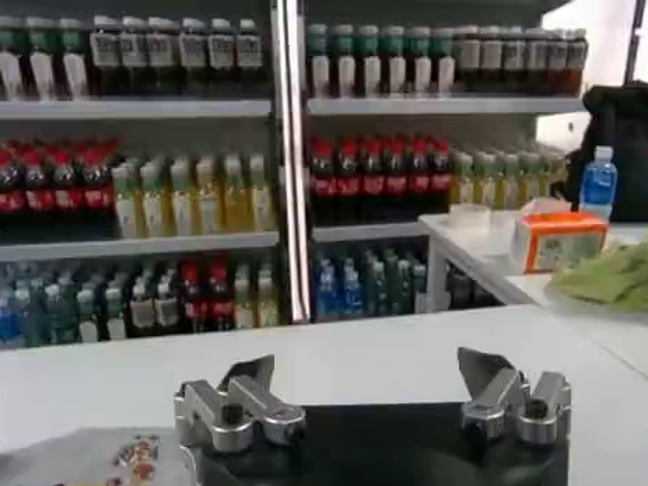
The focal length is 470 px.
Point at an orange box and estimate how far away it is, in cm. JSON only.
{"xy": [559, 238], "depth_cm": 81.4}
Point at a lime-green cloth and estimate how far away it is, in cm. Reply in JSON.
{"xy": [619, 279], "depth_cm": 68.7}
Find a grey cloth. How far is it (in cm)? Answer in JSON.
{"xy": [70, 461], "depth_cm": 33.7}
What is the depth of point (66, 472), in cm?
33.3
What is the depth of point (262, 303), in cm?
139.0
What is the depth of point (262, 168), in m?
1.30
